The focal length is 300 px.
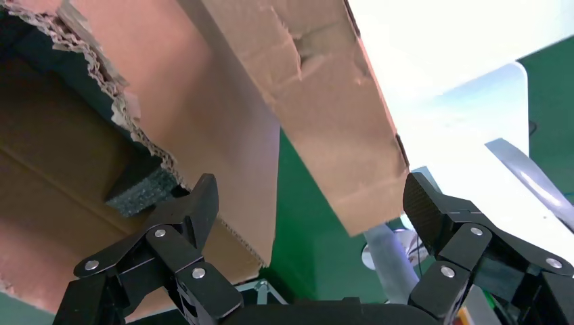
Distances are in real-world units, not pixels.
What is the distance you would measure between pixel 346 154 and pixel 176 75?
0.187m

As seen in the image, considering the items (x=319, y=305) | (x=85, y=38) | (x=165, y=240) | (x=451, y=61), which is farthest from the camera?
(x=451, y=61)

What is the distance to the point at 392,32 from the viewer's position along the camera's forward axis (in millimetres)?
350

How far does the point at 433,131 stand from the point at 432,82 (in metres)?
0.499

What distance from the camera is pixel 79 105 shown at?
0.456 metres

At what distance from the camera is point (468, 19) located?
1.122 ft

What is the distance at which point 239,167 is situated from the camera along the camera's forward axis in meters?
0.329

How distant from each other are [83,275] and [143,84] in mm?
166

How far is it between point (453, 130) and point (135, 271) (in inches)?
35.97

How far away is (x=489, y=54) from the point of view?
0.365 meters

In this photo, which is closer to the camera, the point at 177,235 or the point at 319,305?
the point at 319,305

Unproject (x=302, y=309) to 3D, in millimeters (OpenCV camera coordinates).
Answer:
(4, 36, 73)

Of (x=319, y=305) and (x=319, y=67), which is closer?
(x=319, y=305)

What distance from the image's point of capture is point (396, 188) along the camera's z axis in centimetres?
18.5

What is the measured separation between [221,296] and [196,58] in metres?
0.297

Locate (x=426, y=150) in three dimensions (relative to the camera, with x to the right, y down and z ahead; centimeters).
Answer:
(41.1, -4.6, 86.8)

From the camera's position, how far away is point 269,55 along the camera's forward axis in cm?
12.8

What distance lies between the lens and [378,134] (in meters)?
0.157

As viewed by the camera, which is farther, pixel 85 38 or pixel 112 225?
pixel 112 225

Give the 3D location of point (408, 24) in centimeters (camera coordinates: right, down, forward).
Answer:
(14.3, -16.7, 34.5)

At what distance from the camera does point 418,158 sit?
88.5 centimetres

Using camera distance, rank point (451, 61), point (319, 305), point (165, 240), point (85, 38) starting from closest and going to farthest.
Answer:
point (319, 305)
point (165, 240)
point (85, 38)
point (451, 61)

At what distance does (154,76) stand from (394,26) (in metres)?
0.275
